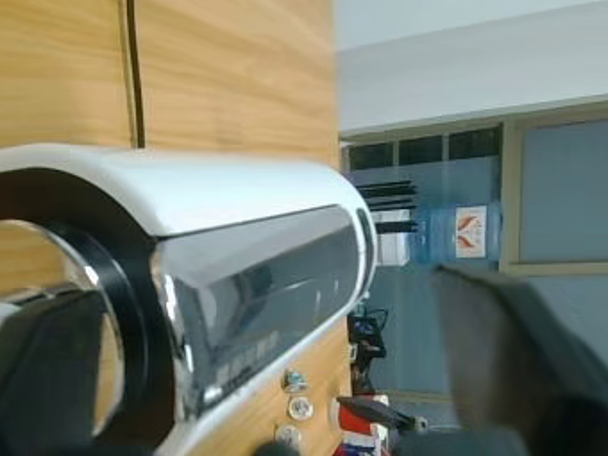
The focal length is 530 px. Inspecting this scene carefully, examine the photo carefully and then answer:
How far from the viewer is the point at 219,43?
620 millimetres

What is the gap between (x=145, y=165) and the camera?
15.6 centimetres

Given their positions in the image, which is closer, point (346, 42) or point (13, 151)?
point (13, 151)

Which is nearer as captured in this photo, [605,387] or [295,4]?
[605,387]

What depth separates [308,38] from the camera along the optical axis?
908 millimetres

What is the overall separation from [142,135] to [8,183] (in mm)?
334

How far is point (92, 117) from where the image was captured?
0.41 meters

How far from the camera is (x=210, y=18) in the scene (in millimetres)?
603

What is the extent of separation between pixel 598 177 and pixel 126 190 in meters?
1.77

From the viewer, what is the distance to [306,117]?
890 millimetres

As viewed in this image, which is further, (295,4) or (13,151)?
(295,4)

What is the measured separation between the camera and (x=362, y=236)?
0.903ft

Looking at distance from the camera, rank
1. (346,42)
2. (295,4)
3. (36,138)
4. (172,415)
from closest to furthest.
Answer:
(172,415), (36,138), (295,4), (346,42)

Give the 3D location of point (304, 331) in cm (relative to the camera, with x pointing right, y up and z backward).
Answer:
(0.1, -3.9, -20.0)

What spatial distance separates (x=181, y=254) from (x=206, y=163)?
59mm

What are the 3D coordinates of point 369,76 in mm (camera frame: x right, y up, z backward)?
(183, 429, -1659)

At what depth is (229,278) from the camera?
0.15 meters

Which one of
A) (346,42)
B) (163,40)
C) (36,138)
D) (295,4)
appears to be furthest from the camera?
(346,42)

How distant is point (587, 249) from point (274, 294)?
5.645 feet

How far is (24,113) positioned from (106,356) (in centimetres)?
28.0

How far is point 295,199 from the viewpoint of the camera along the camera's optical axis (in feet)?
0.70

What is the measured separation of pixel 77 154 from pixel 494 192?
162.6 cm

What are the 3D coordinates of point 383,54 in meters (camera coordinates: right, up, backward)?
(0.221, 0.485, -1.657)
